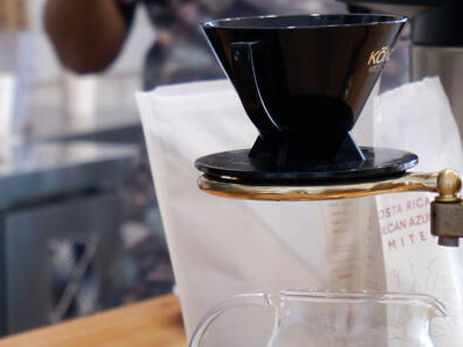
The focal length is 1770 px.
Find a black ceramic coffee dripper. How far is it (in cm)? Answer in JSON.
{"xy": [305, 96], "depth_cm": 87.9}
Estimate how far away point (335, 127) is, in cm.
88.6
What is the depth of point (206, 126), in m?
1.079
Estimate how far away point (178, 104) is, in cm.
107.5
